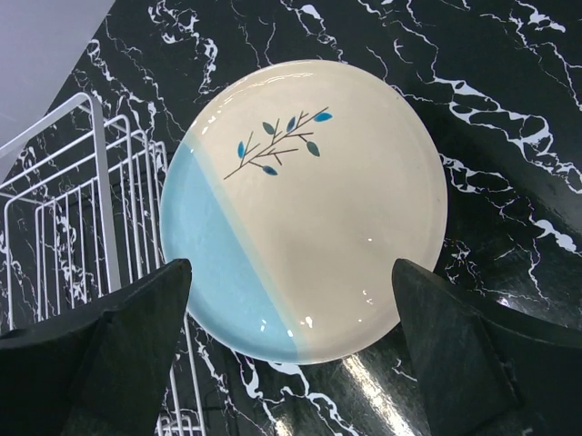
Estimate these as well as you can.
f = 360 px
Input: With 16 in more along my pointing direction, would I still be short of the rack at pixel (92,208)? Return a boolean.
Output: False
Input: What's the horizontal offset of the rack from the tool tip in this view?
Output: Left 11 in
